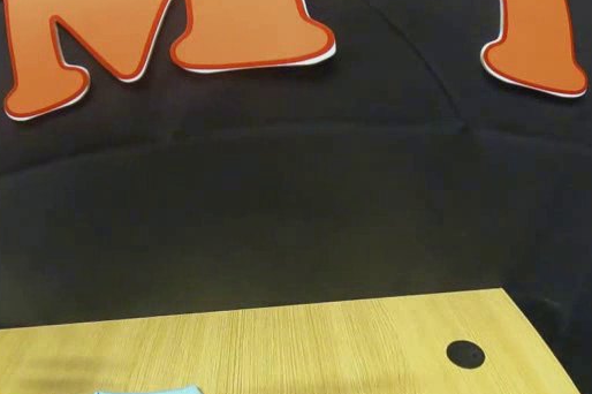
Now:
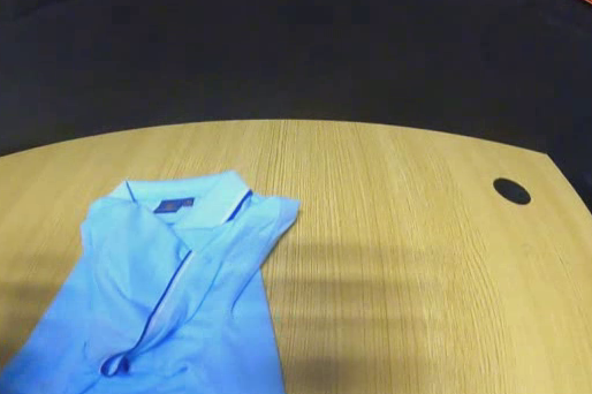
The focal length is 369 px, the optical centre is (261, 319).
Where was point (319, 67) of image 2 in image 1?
[265, 258]
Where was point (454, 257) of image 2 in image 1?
out of view
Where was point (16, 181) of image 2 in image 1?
out of view
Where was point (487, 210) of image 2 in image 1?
[440, 385]
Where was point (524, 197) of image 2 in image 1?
[478, 357]
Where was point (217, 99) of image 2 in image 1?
[174, 294]
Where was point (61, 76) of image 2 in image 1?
[27, 267]
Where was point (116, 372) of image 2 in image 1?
out of view
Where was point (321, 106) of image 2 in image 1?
[274, 293]
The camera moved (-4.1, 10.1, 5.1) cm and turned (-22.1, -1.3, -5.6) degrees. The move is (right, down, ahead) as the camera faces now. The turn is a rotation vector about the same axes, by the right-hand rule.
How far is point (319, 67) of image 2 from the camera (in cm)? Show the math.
Same point in image 1: (265, 258)
Lens distortion: too large to triangulate
Depth: about 37.1 cm
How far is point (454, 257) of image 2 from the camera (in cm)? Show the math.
Same point in image 1: out of view, so can't triangulate
Depth: about 32.6 cm
